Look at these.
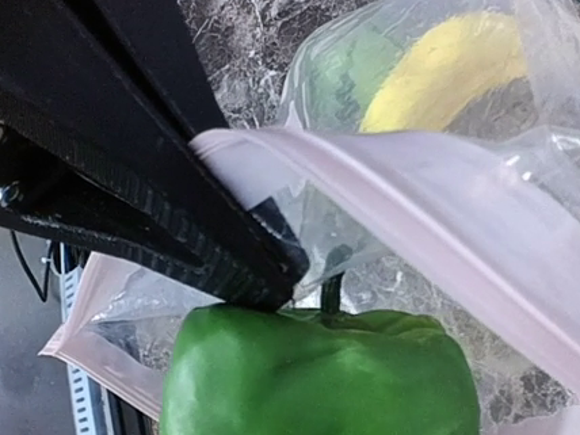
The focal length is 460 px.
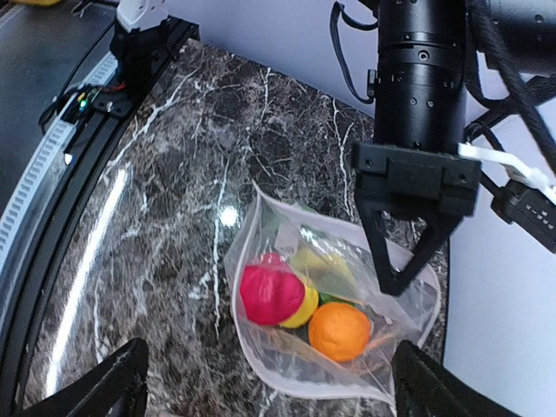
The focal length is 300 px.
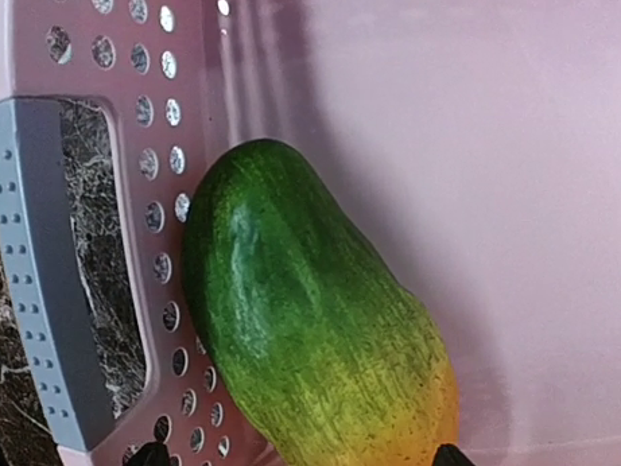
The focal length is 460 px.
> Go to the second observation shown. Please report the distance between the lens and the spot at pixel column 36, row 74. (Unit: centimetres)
40.6
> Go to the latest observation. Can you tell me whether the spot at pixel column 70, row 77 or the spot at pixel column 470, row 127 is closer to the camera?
spot at pixel column 70, row 77
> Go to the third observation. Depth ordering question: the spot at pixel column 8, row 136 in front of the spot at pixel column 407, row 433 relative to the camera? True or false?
true
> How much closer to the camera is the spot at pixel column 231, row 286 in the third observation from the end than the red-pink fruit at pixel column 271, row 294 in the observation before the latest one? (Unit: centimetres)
20.8
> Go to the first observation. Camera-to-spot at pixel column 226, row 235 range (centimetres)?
7.4
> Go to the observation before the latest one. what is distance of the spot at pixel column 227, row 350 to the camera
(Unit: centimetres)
38.0
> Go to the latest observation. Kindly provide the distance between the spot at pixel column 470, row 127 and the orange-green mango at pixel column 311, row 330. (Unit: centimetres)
7.9
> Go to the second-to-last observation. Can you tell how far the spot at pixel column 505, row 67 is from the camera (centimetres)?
10.7
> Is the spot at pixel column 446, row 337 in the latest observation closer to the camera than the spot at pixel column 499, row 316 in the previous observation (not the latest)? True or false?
true
